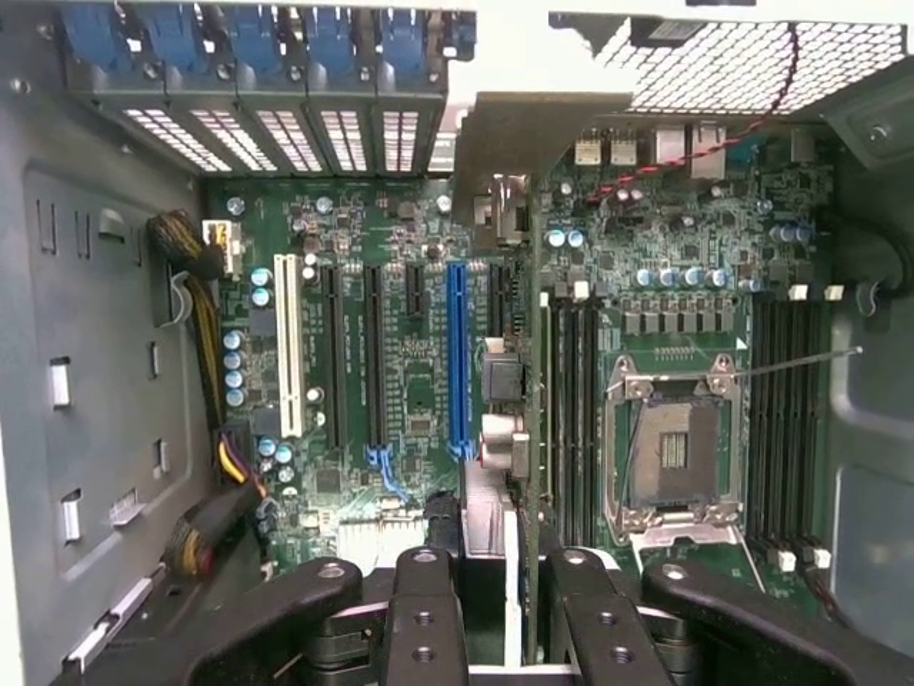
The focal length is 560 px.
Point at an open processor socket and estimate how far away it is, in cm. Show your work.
Location: (671, 443)
Opposite edges: (671, 372), (674, 524)
Apparent size = √((674 − 671)² + (524 − 372)²) = 152 px
Actual size ≈ 8.2 cm
Distance = focal length × actual size / apparent size = 560 × 8.2 / 152 = 30.2 cm
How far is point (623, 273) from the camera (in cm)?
29.1
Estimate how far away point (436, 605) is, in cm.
8.9
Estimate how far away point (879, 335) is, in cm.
28.2
